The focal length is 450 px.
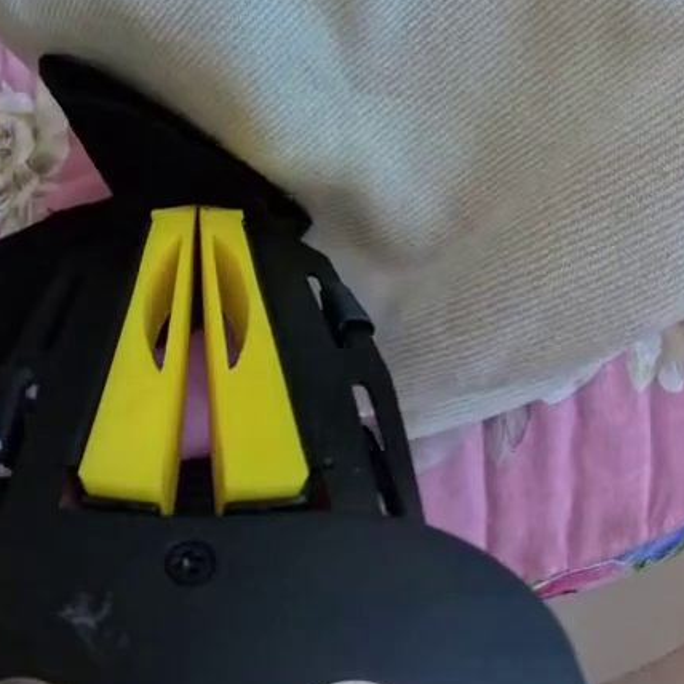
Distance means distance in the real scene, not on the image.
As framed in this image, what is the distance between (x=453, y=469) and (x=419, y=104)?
0.646 feet

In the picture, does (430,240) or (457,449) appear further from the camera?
(457,449)

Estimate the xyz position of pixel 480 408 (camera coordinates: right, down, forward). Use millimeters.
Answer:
(46, 23, 151)

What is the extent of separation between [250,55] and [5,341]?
0.322m

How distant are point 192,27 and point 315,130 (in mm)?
43

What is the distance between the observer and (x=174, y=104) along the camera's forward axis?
0.113 metres

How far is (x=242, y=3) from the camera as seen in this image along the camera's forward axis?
0.280 feet

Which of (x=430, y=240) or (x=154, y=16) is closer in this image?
(x=154, y=16)

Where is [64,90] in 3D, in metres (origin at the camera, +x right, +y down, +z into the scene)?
(-0.086, -0.078, 0.107)

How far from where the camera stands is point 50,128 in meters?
0.281

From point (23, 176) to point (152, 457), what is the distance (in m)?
0.360

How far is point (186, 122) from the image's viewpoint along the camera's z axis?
11.9 centimetres

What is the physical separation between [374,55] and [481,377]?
89mm

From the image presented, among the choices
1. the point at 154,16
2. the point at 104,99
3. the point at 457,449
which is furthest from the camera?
the point at 457,449

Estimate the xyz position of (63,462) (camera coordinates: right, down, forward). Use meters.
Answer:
(-0.039, 0.020, 0.058)

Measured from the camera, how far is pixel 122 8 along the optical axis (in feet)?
0.272

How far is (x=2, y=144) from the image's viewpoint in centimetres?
29.3

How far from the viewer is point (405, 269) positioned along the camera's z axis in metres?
0.130

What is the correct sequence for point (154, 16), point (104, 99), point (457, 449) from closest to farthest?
1. point (154, 16)
2. point (104, 99)
3. point (457, 449)

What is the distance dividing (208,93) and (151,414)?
3.47 inches

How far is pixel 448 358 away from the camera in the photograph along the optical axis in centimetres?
12.5

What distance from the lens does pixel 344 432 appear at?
0.245 feet

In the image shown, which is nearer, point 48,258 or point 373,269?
point 373,269
